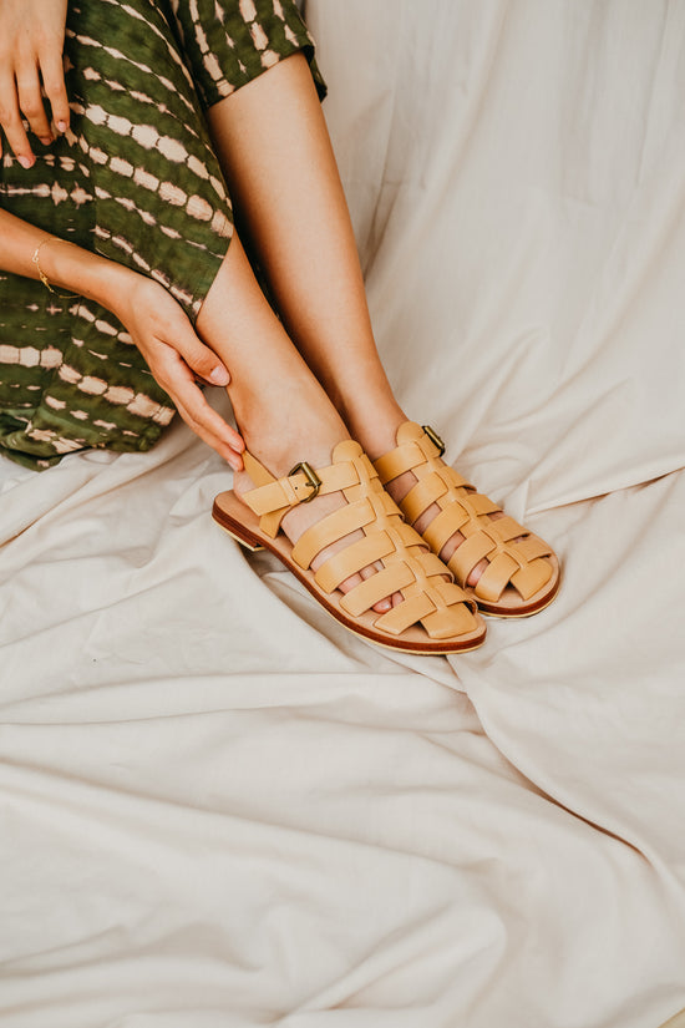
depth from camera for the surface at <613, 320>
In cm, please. Looks like 103cm.
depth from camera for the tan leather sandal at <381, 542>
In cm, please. Looks like 83cm.
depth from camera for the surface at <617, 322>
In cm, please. Looks like 103cm.
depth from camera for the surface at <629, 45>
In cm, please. Looks like 100cm.
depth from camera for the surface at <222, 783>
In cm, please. Looks like 73cm.
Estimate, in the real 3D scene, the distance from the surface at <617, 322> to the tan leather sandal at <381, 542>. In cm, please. The distance is about 37cm.
